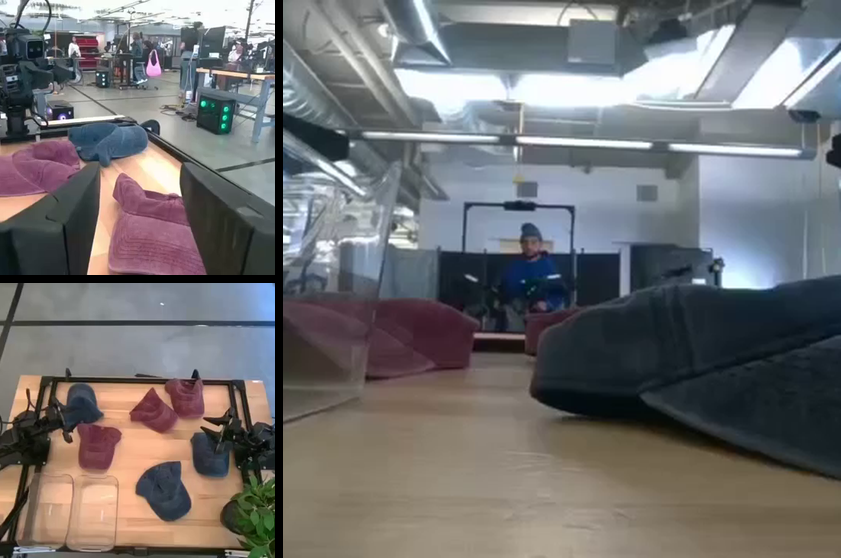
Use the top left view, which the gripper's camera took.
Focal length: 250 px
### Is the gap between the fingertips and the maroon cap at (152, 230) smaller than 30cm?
yep

